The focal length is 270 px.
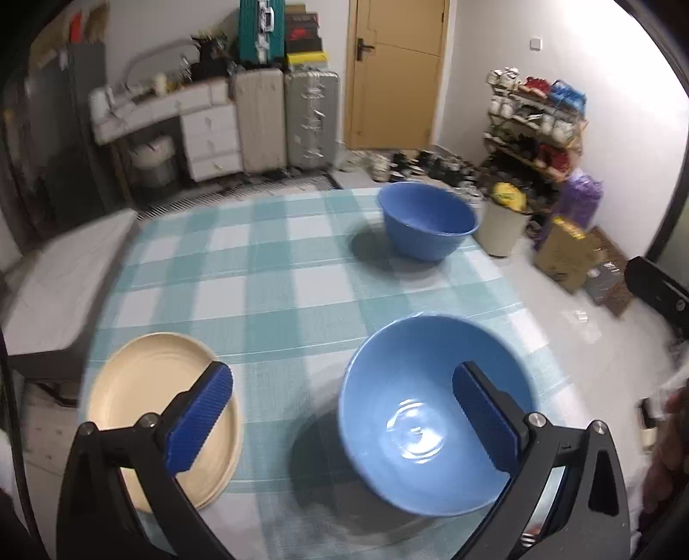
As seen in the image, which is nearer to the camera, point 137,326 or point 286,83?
point 137,326

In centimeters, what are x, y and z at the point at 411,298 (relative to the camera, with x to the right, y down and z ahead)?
(9.8, 1.9, 36.2)

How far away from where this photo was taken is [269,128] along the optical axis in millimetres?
1384

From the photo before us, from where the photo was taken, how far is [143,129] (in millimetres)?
1266

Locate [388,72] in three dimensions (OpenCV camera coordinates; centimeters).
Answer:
(38.9, -178.9, 166.4)

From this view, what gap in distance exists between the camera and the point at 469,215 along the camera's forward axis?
1.295 ft

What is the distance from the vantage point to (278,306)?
34.3 centimetres

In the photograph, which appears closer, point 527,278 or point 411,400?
point 411,400

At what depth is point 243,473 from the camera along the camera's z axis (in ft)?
0.64

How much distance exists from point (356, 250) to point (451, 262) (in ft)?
0.54

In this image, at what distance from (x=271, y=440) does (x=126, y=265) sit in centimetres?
43.1

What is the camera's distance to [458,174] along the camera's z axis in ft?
5.50

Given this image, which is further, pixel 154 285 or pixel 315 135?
pixel 315 135

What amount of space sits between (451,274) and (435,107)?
242.5 centimetres

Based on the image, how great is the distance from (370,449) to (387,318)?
180 millimetres

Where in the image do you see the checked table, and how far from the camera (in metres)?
(276,267), 0.396 metres

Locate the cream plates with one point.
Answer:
(159, 409)

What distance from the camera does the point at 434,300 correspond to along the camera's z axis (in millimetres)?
363

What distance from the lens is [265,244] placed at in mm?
434
